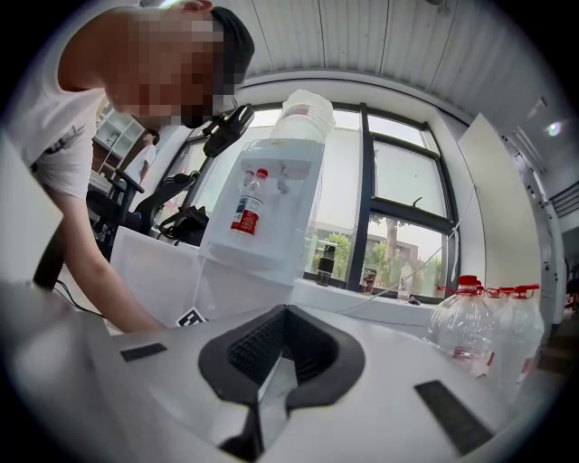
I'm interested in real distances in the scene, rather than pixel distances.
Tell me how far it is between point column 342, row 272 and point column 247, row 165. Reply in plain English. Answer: roughly 32.7in
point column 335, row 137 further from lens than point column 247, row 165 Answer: Yes
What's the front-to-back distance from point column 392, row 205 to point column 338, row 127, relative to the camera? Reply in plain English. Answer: Around 14.1in deeper.
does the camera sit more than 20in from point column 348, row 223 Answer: Yes
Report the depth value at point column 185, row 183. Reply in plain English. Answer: Its depth is about 39.0in.
